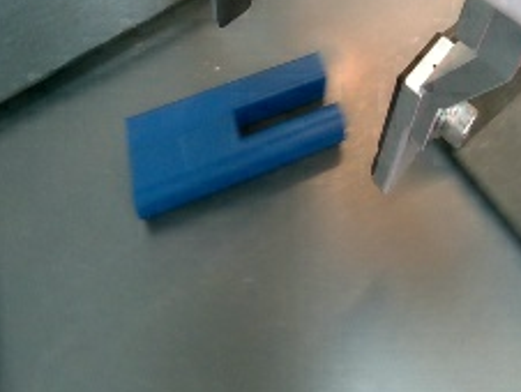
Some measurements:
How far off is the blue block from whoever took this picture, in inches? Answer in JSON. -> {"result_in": 6.5}
